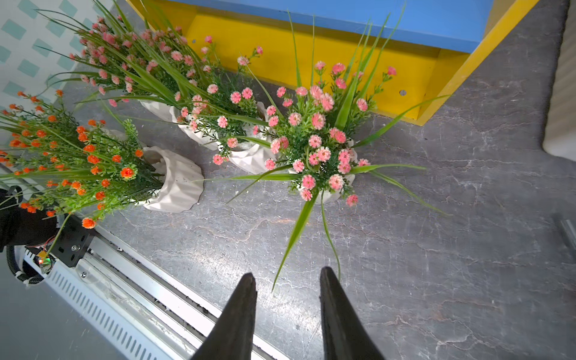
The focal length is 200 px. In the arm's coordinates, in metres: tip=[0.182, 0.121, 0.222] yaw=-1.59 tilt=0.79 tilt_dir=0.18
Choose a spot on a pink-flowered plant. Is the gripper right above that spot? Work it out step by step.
Pink-flowered plant: at (317, 139)
Where the gripper would land: (313, 257)
Offset right in the image ≈ 0.018 m
Offset up in the image ≈ 0.094 m
Image right, in the arm's axes = (cos(yaw), sin(yaw)) = (cos(-1.59), sin(-1.59)) = (-0.019, -1.000)
Image up, in the arm's axes = (-sin(yaw), cos(yaw)) = (1.000, -0.019)
Move = offset right × image right + offset up × image up = 0.018 × (-0.019, -1.000) + 0.094 × (1.000, -0.019) = (0.094, -0.020) m
Target = tip + move = (0.182, 0.121) + (0.094, -0.020) = (0.276, 0.101) m
Length of the move = √(0.094² + (-0.020)²) = 0.096 m
Lined up (within 0.02 m)? 0.096 ≥ 0.02, so no
